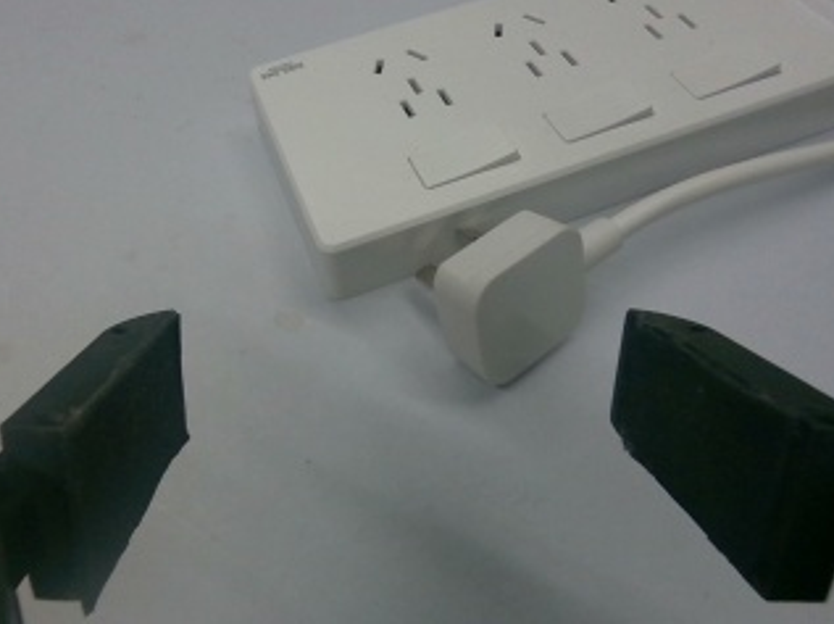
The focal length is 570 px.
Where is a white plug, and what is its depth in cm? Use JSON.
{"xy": [509, 285], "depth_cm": 13.5}
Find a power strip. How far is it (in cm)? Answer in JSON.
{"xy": [543, 104], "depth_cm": 17.5}
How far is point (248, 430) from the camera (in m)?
0.16
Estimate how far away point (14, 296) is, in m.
0.19
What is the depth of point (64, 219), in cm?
20.3
